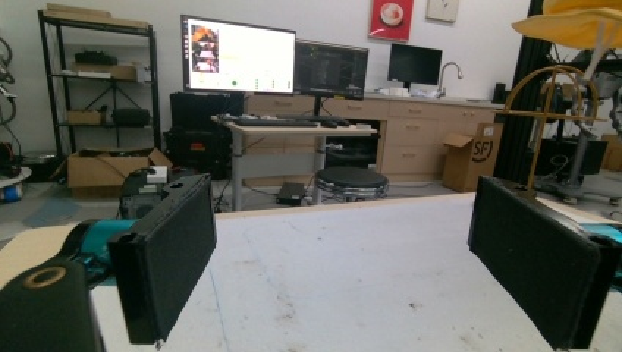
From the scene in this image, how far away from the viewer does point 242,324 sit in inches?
10.15

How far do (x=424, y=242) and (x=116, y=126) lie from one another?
283.9 centimetres

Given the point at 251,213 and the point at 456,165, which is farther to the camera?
the point at 456,165

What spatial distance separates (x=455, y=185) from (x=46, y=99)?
3668mm

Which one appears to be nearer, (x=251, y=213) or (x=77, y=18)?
(x=251, y=213)

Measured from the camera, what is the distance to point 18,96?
250.5 centimetres

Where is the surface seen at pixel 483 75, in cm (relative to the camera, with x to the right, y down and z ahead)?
(203.5, -119.0, 374.5)

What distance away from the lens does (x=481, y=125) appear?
285.0cm

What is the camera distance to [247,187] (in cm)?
275.5

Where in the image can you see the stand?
(547, 103)

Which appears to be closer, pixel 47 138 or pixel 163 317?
pixel 163 317

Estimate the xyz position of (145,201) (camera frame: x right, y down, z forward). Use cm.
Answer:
(-70.9, 11.0, 136.1)

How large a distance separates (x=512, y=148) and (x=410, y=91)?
211.2cm

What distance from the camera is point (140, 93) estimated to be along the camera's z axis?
282.6 cm

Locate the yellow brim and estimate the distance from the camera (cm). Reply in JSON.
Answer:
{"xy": [580, 25], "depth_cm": 36.2}

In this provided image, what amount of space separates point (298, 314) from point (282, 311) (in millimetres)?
14

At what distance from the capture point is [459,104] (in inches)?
125.07

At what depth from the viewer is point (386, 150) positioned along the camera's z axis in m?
3.061

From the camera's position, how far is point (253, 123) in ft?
5.338
